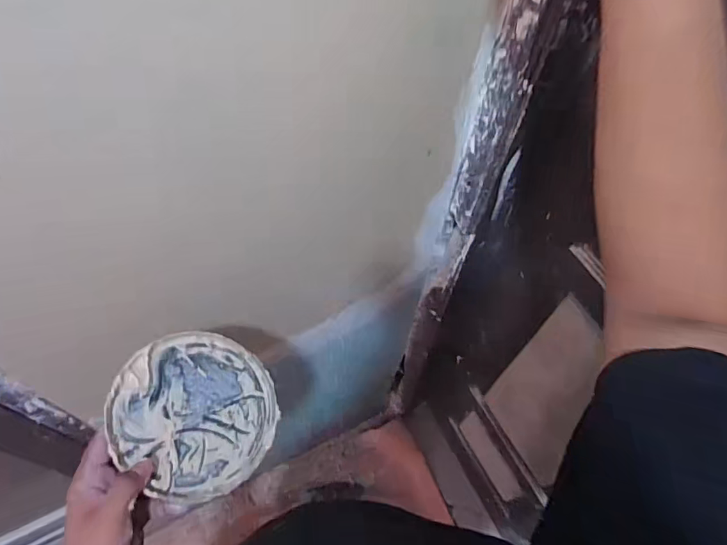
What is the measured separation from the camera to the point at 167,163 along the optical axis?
23.37 inches

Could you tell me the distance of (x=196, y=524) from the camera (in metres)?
1.384

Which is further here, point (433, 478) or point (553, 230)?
point (433, 478)

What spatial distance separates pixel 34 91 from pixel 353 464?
1275 millimetres

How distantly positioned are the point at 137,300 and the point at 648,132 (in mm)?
557

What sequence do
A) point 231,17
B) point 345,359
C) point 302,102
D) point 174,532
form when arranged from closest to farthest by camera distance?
point 231,17 → point 302,102 → point 345,359 → point 174,532

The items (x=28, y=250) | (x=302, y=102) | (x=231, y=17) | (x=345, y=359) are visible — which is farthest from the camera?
(x=345, y=359)

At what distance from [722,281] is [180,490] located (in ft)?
1.472

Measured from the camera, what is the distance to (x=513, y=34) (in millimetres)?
455

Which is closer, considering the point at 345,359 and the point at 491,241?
the point at 491,241

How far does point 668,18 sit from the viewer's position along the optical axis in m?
0.252

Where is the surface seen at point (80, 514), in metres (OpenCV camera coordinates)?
(-0.227, 0.195, 0.392)

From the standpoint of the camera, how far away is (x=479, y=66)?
1.651 feet

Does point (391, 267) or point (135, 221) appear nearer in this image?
point (135, 221)

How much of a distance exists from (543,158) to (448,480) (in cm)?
106.0

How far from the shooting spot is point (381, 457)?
4.785 feet

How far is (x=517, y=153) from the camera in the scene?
0.561m

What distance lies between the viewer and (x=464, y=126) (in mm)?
570

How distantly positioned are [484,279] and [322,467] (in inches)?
35.36

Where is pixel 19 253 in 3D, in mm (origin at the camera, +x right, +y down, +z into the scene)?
(-346, -19, 490)

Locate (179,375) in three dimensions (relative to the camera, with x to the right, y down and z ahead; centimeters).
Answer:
(-17.9, 10.0, 47.7)

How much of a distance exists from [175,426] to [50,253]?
233 mm

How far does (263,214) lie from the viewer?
2.187ft
